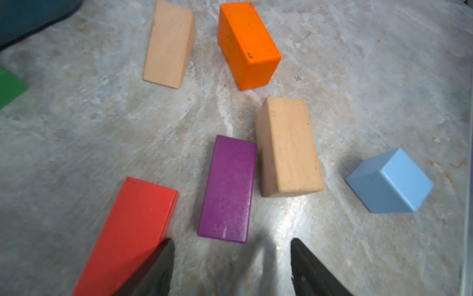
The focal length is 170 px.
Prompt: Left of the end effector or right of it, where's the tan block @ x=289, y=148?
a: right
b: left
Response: a: right

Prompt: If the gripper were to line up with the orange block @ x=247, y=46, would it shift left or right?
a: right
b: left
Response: a: right

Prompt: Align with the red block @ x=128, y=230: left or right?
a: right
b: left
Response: b: left

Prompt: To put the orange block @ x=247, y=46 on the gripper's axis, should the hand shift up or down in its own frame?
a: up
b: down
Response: a: up

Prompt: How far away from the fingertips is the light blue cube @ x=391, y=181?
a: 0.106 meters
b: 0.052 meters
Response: a: 0.106 meters

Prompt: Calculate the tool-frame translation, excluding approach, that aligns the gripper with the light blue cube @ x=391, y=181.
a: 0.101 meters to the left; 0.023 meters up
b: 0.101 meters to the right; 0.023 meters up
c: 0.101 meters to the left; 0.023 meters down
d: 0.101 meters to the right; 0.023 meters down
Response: b: 0.101 meters to the right; 0.023 meters up

